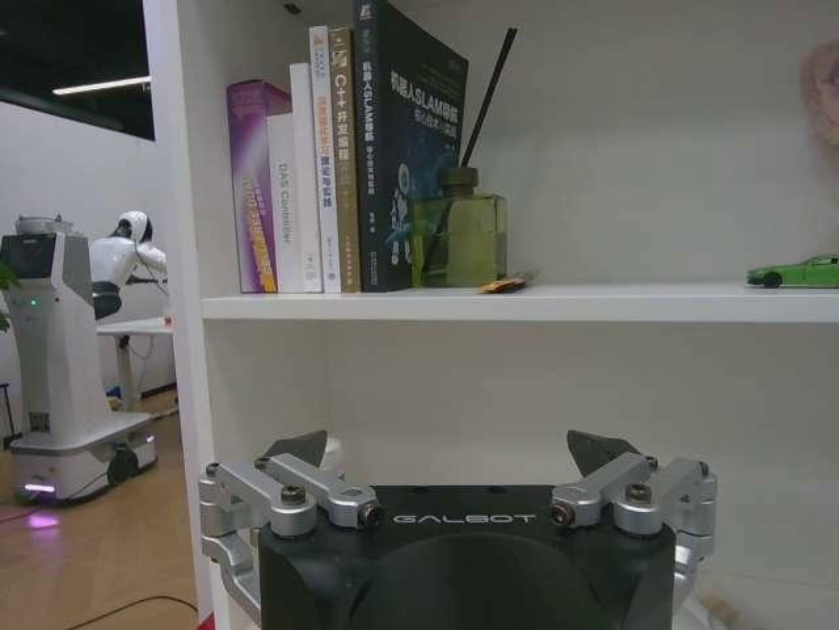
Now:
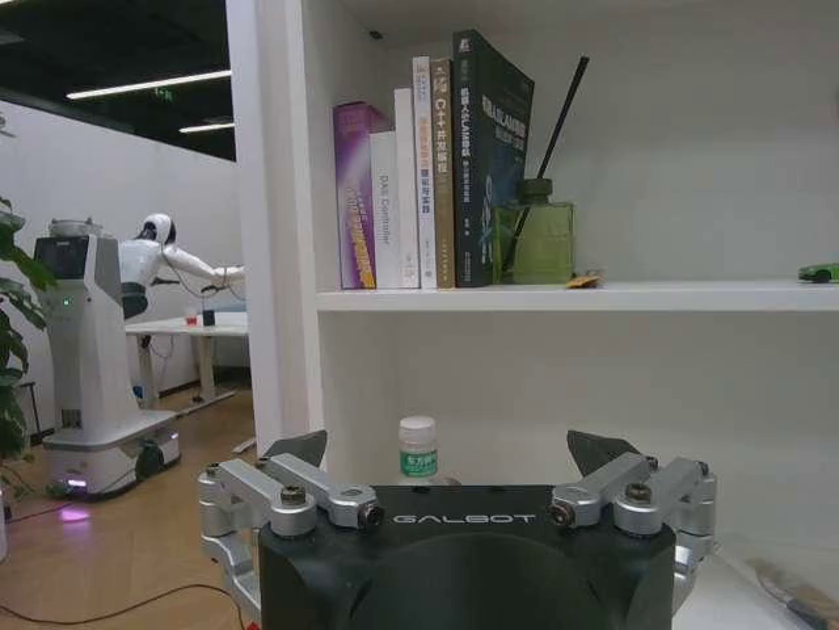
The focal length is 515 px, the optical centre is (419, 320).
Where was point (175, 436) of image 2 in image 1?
[150, 439]
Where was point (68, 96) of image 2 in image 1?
[55, 92]
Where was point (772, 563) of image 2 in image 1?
[728, 601]
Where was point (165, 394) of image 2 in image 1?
[147, 395]
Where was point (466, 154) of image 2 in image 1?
[369, 138]
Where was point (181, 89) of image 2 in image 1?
hidden
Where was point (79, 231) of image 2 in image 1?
[46, 229]
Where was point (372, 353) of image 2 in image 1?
[290, 363]
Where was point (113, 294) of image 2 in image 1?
[82, 293]
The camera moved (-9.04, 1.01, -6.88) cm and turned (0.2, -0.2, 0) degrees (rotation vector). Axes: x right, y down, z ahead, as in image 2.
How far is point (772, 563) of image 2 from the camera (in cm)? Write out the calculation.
In image 1: (728, 601)
Lens distortion: small
With the camera's turn undone = (728, 601) rotated by (-0.2, 0.2, 0) degrees = (731, 604)
Shift in x = 731 − 772 = -41 px
Pixels from centre = 731 − 419 = 312 px
Depth = (focal length × move right − pixels from centre × move ahead) ÷ shift = (515 × (-9.04) − 312 × (-6.88)) ÷ (-41) = (-4655.6 − (-2146.56)) ÷ (-41) = -2509.04 ÷ (-41) = 61.2 cm
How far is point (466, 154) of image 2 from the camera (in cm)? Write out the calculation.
In image 1: (369, 138)
Lens distortion: small
With the camera's turn undone = (369, 138) rotated by (-0.2, 0.2, 0) degrees = (371, 140)
Shift in x = 371 − 466 = -95 px
Pixels from centre = 371 − 419 = -48 px
Depth = (focal length × move right − pixels from centre × move ahead) ÷ shift = (515 × (-9.04) − (-48) × (-6.88)) ÷ (-95) = (-4655.6 − 330.24) ÷ (-95) = -4985.84 ÷ (-95) = 52.5 cm
